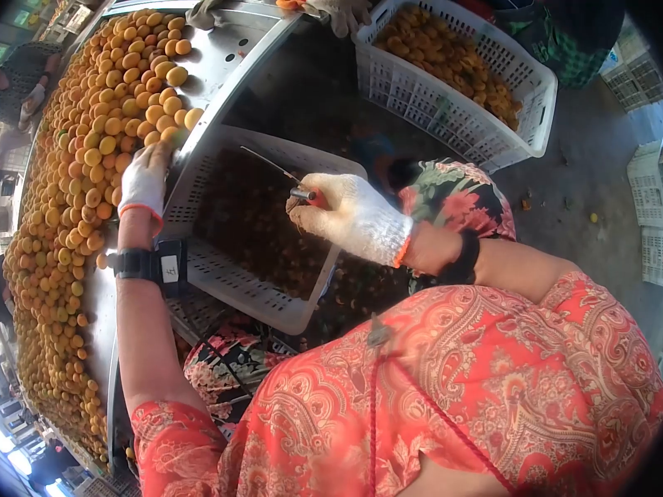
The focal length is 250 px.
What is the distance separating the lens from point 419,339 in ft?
0.608

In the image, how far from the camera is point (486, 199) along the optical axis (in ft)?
0.816

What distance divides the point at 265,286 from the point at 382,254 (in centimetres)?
48.6

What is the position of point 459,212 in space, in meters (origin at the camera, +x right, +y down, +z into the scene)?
(0.147, -0.041, 0.263)

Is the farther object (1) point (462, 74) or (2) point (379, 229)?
(1) point (462, 74)

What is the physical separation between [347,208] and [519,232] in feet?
2.487

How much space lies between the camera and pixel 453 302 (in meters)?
0.193

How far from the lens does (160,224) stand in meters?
0.278

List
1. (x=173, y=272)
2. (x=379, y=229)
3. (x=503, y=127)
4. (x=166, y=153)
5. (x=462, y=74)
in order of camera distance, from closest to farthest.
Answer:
1. (x=379, y=229)
2. (x=173, y=272)
3. (x=166, y=153)
4. (x=503, y=127)
5. (x=462, y=74)

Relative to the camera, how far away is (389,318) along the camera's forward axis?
231mm

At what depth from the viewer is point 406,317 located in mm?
215

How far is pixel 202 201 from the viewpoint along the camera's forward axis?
78.5 centimetres

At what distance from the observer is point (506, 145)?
47.3cm

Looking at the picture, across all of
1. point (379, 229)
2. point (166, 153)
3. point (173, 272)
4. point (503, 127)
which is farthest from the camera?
point (503, 127)

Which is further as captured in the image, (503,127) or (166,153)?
(503,127)

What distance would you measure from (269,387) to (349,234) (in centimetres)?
17.5

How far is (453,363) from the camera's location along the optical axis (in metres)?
0.155

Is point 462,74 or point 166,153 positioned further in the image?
point 462,74

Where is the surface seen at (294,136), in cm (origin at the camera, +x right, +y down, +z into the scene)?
(-11.6, -36.5, 76.0)

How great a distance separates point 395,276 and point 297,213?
20.77 inches

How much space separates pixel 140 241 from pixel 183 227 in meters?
0.590

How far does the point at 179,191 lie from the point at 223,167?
162 mm

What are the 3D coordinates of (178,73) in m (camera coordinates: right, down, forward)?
(-0.276, -0.325, 0.320)
